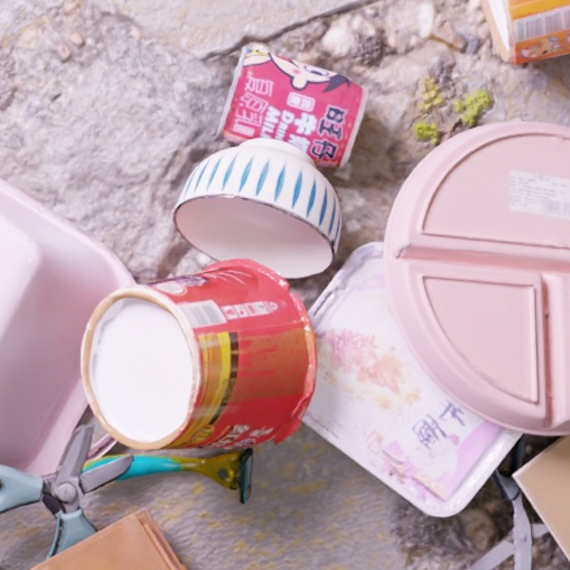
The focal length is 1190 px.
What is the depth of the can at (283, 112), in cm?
84.4
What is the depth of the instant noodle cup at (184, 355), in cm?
81.1
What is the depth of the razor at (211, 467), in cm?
88.8
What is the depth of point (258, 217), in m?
0.80
